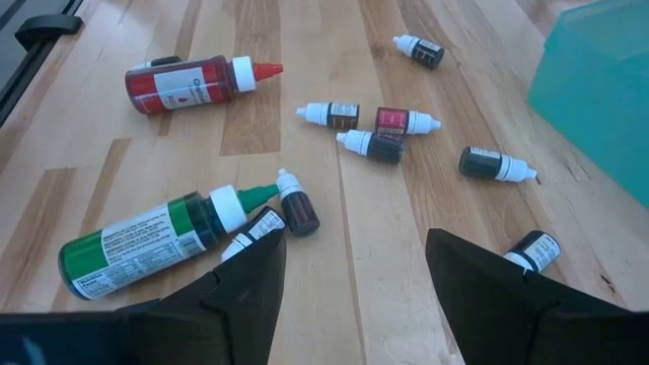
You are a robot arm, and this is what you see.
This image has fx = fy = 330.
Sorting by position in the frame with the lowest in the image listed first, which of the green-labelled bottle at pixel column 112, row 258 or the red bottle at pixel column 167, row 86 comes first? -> the green-labelled bottle
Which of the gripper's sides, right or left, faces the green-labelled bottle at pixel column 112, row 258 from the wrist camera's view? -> left
